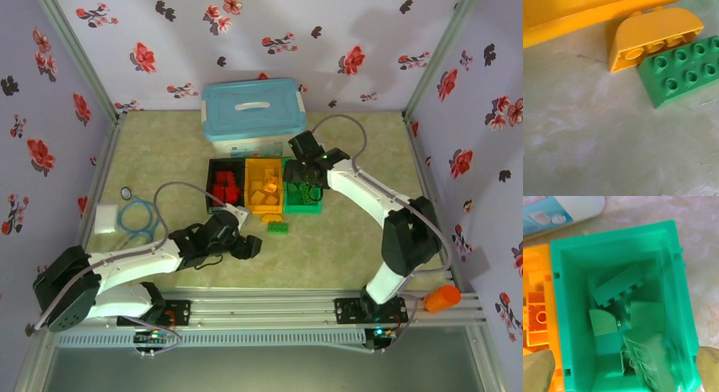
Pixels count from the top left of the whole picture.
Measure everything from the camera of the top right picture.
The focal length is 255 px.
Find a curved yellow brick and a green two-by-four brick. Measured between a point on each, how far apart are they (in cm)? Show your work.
Curved yellow brick: pixel (651, 37), depth ≈ 15.4 cm
Green two-by-four brick: pixel (690, 70), depth ≈ 16.8 cm
Offset across the image ≈ 3.1 cm
Depth offset = 16.8 − 15.4 = 1.4 cm
Straight-line distance = √(offset across the image² + depth offset²) = √(3.1² + 1.4²) = 3.4 cm
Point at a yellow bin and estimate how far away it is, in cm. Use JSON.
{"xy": [580, 4], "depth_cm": 13.6}
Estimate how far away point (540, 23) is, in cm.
12.7
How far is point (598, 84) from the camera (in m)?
0.17
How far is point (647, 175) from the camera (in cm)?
16.6
